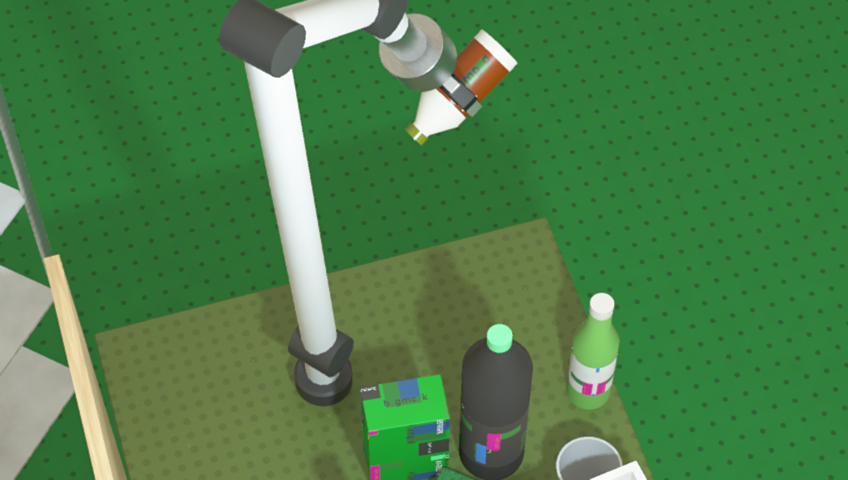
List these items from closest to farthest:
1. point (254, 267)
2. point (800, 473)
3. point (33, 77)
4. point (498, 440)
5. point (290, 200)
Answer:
point (290, 200), point (498, 440), point (800, 473), point (254, 267), point (33, 77)

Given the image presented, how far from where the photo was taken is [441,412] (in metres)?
2.360

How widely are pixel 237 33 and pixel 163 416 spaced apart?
0.832 metres

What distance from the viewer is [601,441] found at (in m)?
2.404

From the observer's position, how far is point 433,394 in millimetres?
2373

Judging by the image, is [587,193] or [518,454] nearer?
[518,454]

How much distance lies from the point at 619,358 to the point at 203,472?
3.625 feet

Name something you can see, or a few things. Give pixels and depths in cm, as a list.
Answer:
- box (405, 429): 235.9 cm

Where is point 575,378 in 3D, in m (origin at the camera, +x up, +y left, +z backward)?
(-0.184, -0.202, -2.496)

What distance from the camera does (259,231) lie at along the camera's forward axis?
3.533 m

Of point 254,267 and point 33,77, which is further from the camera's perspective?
point 33,77

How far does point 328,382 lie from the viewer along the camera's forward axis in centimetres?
252.5

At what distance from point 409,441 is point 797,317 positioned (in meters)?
1.264

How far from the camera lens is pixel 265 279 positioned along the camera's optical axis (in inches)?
136.83

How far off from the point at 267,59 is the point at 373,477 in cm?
78.6

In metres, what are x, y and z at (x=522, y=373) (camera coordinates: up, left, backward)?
(-0.163, -0.121, -2.294)

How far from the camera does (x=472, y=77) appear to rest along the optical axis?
7.949 ft

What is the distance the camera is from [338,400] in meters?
2.544
